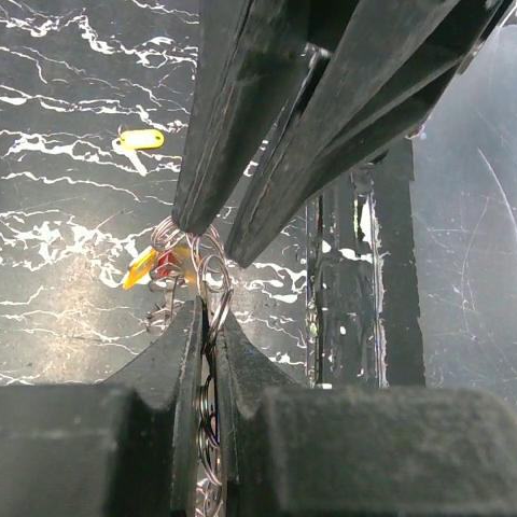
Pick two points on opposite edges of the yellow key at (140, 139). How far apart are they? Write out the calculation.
True size ≈ 4.8 cm
Opposite edges: (120, 139), (163, 139)
Size in the image = 163 - 120 = 43 px
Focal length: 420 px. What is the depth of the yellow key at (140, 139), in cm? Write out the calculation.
Depth = focal length * true size / size in the image = 420 * 4.8 / 43 = 46.9 cm
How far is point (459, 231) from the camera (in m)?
0.53
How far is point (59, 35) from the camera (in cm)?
49.5
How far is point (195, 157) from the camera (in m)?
0.11
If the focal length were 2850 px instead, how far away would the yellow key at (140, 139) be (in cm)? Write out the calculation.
Depth = focal length * true size / size in the image = 2850 * 4.8 / 43 = 318.1 cm
